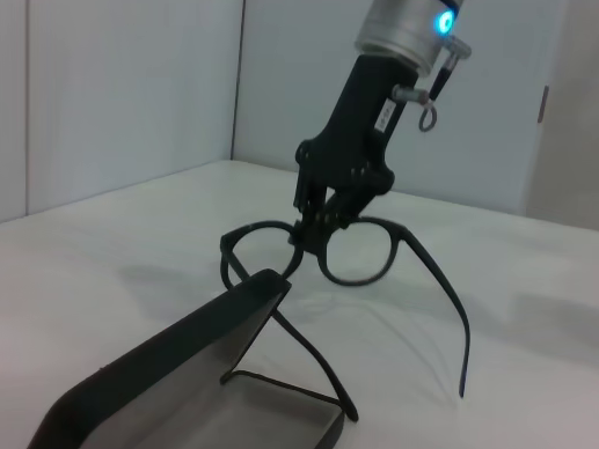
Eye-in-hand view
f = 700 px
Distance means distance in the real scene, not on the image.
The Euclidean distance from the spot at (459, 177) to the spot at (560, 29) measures 0.20 metres.
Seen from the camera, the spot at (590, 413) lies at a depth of 0.42 metres.
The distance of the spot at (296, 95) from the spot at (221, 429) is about 0.65 metres.
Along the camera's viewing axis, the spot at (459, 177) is 0.88 metres out.
